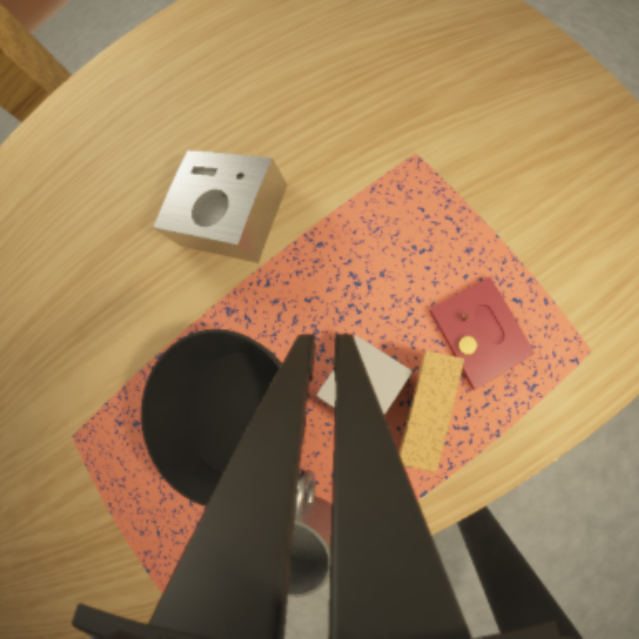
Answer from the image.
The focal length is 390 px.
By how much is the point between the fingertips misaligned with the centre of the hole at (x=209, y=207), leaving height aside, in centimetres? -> 23
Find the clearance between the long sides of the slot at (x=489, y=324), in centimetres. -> 2
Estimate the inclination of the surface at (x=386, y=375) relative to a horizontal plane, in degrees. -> 0
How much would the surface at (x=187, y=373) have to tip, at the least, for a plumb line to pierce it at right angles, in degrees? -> 76
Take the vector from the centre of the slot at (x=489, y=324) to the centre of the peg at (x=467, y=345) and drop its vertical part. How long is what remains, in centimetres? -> 3
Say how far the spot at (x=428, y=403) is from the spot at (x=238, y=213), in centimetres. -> 26
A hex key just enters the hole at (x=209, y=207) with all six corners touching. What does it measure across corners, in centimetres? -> 5
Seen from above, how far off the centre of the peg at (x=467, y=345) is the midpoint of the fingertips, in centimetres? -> 9
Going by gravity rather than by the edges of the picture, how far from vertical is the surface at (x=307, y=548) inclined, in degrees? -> 90
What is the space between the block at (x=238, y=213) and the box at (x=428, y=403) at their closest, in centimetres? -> 21
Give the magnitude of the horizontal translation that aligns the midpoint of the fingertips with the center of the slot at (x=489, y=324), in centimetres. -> 12
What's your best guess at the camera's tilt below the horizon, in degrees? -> 73
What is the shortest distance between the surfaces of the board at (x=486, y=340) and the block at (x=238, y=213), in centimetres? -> 19
